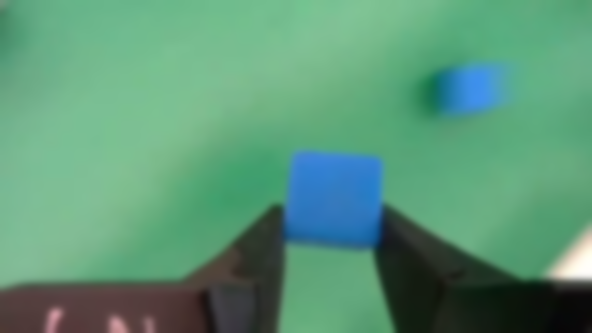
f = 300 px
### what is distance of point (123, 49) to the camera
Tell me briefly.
Maybe 16.1 cm.

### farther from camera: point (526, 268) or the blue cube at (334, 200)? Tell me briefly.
Point (526, 268), by depth.

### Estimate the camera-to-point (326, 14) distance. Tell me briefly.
Estimated at 18.4 cm.

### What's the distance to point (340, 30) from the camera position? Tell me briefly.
That's 18.7 cm.

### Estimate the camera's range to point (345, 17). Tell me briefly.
I'd estimate 18.7 cm.

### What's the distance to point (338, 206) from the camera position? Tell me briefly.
Roughly 9.3 cm from the viewpoint.

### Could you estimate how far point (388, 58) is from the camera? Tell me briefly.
Estimated at 19.6 cm.

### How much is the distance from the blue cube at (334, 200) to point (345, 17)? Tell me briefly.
I get 14.1 cm.

